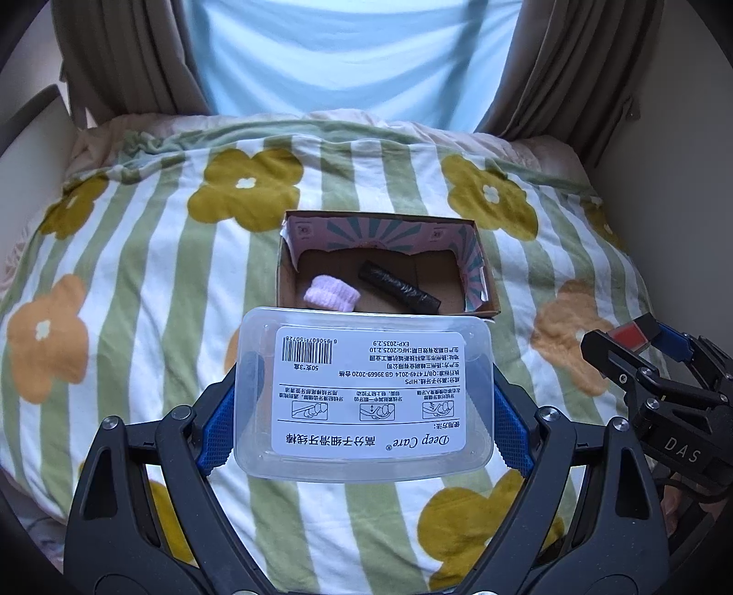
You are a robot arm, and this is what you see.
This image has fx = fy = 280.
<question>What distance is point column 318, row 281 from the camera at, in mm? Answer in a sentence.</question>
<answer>In this image, the depth of point column 318, row 281 is roughly 451 millimeters.</answer>
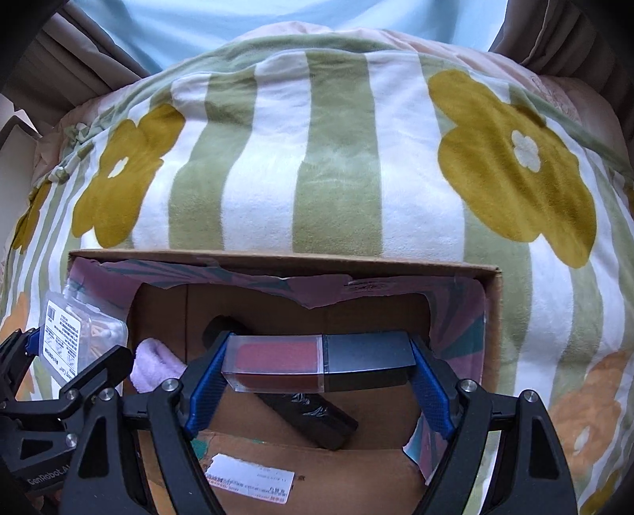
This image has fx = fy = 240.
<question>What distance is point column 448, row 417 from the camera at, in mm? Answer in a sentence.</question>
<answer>In this image, the depth of point column 448, row 417 is roughly 63 millimeters.</answer>
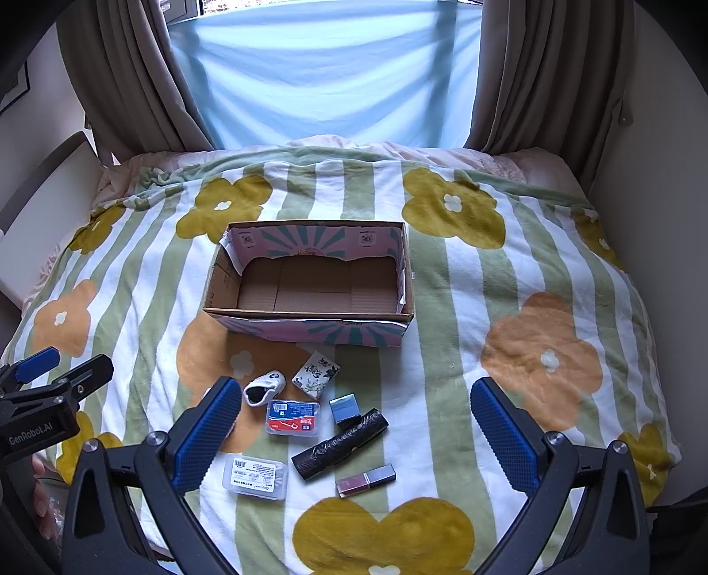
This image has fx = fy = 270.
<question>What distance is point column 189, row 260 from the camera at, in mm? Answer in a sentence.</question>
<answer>In this image, the depth of point column 189, row 260 is roughly 435 millimeters.</answer>
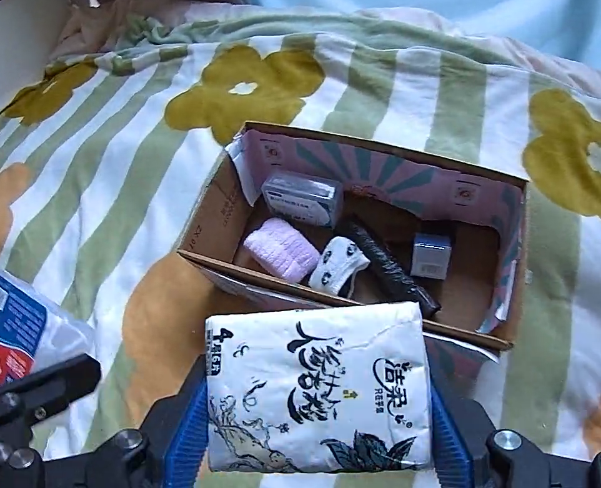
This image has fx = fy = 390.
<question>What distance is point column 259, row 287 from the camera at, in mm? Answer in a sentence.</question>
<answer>In this image, the depth of point column 259, row 287 is roughly 248 millimeters.</answer>
